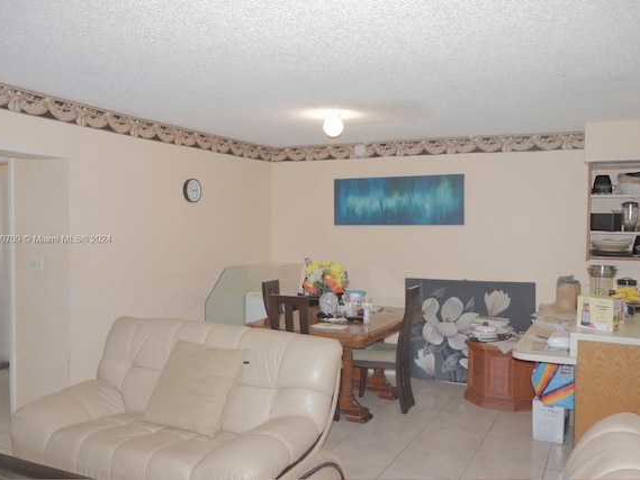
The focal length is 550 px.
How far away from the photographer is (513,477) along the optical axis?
10.8 feet

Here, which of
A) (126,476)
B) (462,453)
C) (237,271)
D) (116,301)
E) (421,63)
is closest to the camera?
(126,476)

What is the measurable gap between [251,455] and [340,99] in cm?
252

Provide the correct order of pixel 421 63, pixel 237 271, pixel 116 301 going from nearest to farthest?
pixel 421 63, pixel 116 301, pixel 237 271

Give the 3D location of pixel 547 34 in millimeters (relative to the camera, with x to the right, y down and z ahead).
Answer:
(1070, -969, 2585)

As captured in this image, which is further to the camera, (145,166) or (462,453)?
(145,166)

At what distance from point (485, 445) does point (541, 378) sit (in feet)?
1.98

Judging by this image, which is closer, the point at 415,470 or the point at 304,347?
the point at 304,347

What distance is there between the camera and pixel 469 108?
416cm

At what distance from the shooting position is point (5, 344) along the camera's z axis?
5.79 meters

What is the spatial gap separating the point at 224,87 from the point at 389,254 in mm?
2847

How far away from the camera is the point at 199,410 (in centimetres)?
280

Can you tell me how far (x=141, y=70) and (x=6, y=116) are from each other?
111 cm

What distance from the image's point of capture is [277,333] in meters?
3.01

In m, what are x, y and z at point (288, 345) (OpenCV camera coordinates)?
(-0.17, 0.56, 2.91)

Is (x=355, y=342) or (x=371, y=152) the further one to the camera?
(x=371, y=152)

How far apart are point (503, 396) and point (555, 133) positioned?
2426mm

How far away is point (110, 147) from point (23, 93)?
77cm

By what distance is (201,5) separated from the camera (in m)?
2.33

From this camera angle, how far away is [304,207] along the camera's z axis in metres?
6.30

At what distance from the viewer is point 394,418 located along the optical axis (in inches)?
170

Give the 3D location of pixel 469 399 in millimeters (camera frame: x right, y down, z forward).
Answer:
(1297, 1384, 4774)

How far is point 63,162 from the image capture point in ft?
13.4
